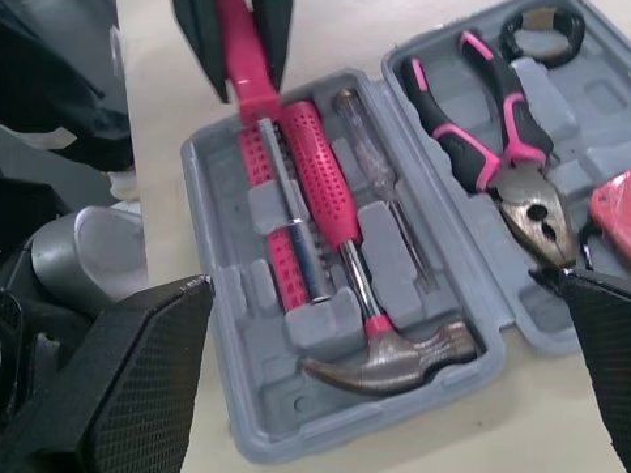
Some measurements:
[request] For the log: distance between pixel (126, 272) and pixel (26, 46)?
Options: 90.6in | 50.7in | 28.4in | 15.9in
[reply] 28.4in
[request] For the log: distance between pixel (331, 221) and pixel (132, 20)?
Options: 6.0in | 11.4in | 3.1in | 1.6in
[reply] 11.4in
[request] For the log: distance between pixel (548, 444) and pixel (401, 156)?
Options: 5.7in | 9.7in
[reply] 5.7in
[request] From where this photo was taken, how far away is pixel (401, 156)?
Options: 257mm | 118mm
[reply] 257mm
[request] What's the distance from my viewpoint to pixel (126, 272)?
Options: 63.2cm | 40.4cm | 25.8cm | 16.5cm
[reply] 40.4cm
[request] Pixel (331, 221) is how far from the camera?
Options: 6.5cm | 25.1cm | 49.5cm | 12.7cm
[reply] 25.1cm
